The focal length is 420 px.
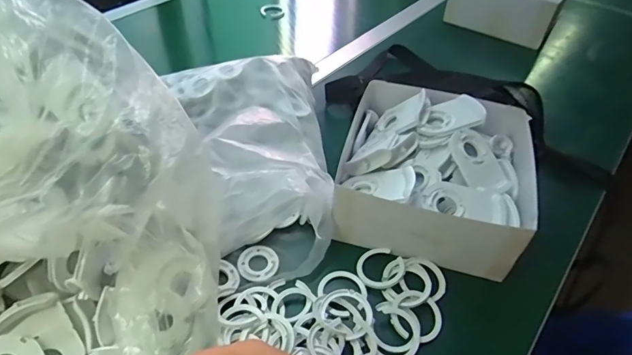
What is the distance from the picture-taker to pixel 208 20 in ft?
8.864

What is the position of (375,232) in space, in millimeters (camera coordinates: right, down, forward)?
(66, 61, 464)

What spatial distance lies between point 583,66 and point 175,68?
219.8 cm

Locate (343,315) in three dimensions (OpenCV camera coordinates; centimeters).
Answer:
(2.8, 14.0, 42.6)

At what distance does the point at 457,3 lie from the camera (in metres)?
0.929

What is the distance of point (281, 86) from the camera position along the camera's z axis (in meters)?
0.555

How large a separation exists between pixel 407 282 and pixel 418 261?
1.22 inches

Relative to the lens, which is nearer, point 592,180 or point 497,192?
point 497,192

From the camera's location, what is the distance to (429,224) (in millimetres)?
425

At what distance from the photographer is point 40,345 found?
363 millimetres

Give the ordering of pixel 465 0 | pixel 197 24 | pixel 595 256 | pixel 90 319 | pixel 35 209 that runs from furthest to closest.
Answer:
pixel 197 24 → pixel 465 0 → pixel 595 256 → pixel 90 319 → pixel 35 209

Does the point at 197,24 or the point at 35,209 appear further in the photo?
the point at 197,24

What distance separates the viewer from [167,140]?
0.374 meters

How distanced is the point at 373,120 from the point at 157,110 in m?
0.294

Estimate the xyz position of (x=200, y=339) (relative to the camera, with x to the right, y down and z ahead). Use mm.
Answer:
(-98, 136, 352)

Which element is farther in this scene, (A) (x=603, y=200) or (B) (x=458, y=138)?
(A) (x=603, y=200)

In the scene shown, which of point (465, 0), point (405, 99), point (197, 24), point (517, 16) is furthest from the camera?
point (197, 24)

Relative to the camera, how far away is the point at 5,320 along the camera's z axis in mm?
360

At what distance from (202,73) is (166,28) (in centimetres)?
199.2

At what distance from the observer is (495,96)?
26.47 inches

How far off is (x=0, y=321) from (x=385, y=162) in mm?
390

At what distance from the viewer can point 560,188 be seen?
0.578m

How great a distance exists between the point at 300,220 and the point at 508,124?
0.956 ft
